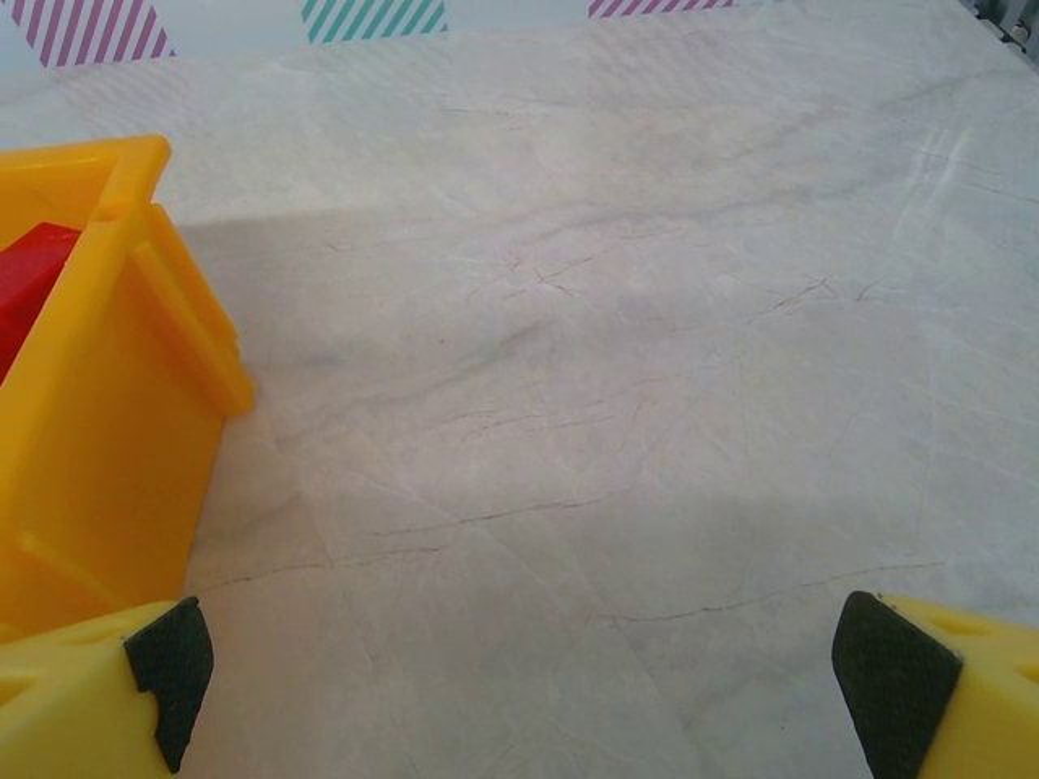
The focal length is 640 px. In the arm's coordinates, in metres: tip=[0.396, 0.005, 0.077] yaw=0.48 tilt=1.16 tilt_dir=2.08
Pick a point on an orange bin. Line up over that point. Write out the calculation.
Orange bin: at (124, 382)
Going straight down, the gripper lands at: (539, 734)
Gap right in the picture ≈ -0.093 m
Gap up in the picture ≈ 0.064 m
Picture right, in the arm's axes = (cos(yaw), sin(yaw)) = (cos(0.48), sin(0.48)) = (0.887, 0.462)
Picture up, in the arm's axes = (-sin(yaw), cos(yaw)) = (-0.462, 0.887)
Move = gap right * picture right + gap up * picture up = -0.093 * (0.887, 0.462) + 0.064 * (-0.462, 0.887) = (-0.112, 0.014) m
Goal = tip + move = (0.396, 0.005) + (-0.112, 0.014) = (0.284, 0.019) m
Length of the move = sqrt((-0.112)^2 + 0.014^2) = 0.113 m
Already lined up (within 0.02 m)? 0.113 >= 0.02, so no
